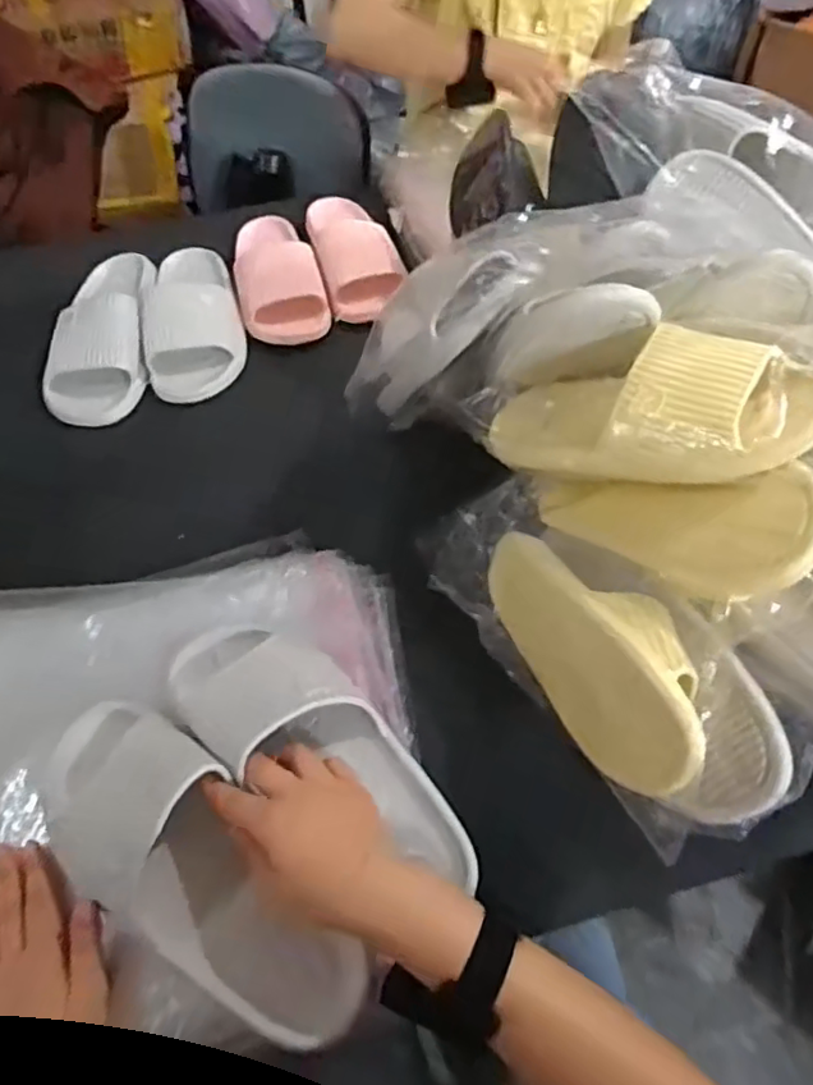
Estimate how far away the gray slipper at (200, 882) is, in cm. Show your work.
Edge pixels: (53, 753), (366, 996)
True size across the view ≈ 25.7 cm
Size in pixels = √((366 - 53)² + (996 - 753)²) = 396 px
Focal length ≈ 720 px
Depth = focal length · true size / size in pixels = 720 · 25.7 / 396 = 46.7 cm
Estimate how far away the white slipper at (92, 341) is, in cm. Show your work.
Edge pixels: (112, 256), (100, 427)
True size across the view ≈ 20.4 cm
Size in pixels = √((112 - 100)² + (427 - 256)²) = 171 px
Depth = focal length · true size / size in pixels = 720 · 20.4 / 171 = 85.9 cm
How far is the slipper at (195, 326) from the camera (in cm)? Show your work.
Edge pixels: (194, 248), (194, 404)
True size across the view ≈ 18.8 cm
Size in pixels = 404 - 248 = 156 px
Depth = focal length · true size / size in pixels = 720 · 18.8 / 156 = 86.8 cm
